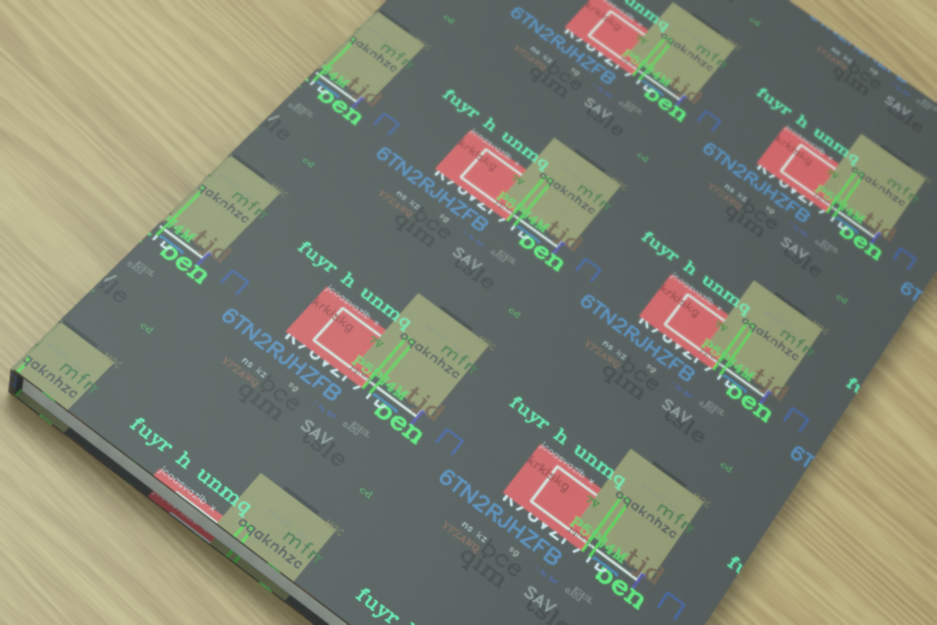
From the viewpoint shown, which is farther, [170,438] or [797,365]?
[797,365]

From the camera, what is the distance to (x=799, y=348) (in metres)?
0.498

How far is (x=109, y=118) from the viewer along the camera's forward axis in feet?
1.625

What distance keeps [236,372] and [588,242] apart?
0.101 meters

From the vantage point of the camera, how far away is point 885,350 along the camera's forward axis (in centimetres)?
52.0

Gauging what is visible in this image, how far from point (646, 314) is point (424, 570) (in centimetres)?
9.5

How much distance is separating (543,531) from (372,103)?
4.90 inches

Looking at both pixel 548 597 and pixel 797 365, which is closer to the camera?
pixel 548 597

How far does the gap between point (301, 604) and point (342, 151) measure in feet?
0.393

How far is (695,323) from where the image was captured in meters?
0.493

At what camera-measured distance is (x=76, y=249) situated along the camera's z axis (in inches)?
18.65

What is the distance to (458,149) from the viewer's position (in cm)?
50.2

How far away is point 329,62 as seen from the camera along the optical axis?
506 mm

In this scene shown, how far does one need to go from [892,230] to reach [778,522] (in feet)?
0.304

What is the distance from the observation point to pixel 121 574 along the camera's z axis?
0.435 meters

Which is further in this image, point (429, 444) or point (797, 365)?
point (797, 365)

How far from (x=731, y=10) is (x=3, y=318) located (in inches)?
8.84

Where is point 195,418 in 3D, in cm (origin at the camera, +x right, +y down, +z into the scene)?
(-6.3, 2.4, 44.5)

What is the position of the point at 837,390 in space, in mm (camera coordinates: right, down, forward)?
(94, 20, 494)

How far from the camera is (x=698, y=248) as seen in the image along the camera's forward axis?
506 millimetres

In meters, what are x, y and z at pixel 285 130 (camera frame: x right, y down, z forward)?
(-0.047, -0.046, 0.491)
